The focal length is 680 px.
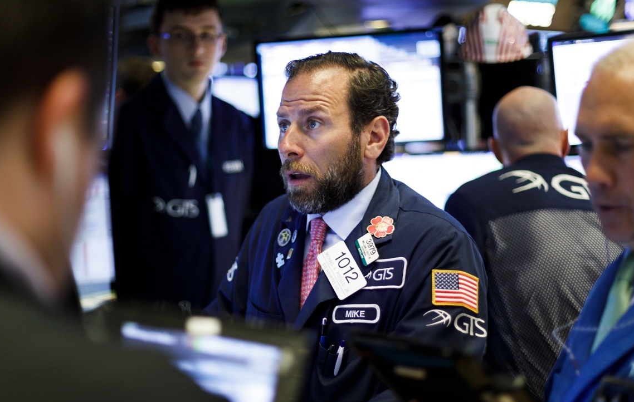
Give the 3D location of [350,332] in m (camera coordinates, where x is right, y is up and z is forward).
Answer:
(0.05, -0.19, 1.00)

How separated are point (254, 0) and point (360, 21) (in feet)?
2.41

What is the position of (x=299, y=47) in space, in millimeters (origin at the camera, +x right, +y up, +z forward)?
(-78, 686, 3026)

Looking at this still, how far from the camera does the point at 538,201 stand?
7.46 feet

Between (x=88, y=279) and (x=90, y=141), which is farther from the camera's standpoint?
(x=88, y=279)

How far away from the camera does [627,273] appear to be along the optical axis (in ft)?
4.16

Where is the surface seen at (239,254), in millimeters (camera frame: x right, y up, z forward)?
(-250, -175, 2203)

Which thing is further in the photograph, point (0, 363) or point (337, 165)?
point (337, 165)

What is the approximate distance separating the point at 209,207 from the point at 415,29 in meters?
1.22

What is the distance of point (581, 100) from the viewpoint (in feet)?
4.13

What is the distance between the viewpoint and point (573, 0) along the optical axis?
10.4 feet

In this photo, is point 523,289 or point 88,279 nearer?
point 523,289

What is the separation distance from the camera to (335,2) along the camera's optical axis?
3841mm

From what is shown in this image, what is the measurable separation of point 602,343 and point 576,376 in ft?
0.38

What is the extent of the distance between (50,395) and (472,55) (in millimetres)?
2950

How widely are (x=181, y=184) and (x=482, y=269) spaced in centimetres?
164

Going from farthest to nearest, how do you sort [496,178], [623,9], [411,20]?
[411,20] → [623,9] → [496,178]

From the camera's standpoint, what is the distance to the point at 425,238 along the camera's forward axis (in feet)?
6.07

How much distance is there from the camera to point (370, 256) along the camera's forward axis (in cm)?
186

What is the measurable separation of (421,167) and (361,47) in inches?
23.9

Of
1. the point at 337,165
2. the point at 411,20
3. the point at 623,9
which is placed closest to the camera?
the point at 337,165

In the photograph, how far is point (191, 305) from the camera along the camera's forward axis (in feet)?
10.1

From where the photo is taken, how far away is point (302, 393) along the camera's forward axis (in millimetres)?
1800
